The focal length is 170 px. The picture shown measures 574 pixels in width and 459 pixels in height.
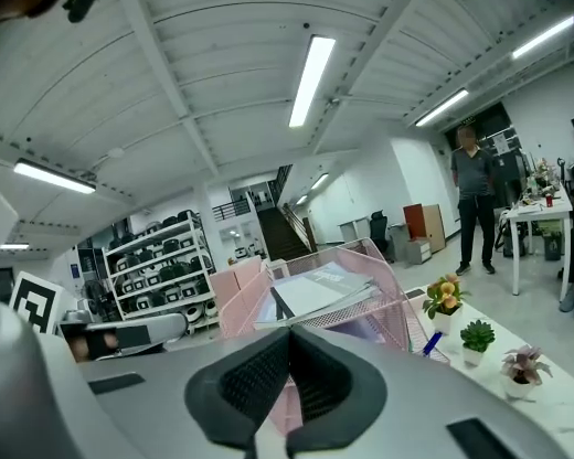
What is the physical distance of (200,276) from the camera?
8.922ft

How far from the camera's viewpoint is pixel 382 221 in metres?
2.932

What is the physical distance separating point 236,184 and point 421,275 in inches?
257.45

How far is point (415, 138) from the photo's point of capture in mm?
2921

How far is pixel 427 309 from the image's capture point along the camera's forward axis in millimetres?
319

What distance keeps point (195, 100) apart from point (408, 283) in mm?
3582

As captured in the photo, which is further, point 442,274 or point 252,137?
point 252,137

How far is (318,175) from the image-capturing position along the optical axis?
4.964m

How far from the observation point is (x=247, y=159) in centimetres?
324.9

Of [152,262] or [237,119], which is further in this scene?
[152,262]

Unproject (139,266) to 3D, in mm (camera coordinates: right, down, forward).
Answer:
(-2733, 628, 2476)

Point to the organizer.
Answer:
(367, 305)

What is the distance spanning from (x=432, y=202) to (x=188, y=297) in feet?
16.646

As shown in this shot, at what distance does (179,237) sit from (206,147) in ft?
5.414

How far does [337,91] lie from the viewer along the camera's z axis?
1.959m

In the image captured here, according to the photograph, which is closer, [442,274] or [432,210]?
[442,274]

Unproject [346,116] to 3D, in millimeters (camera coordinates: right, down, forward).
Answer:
(1032, -2046, 2618)

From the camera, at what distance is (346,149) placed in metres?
3.602
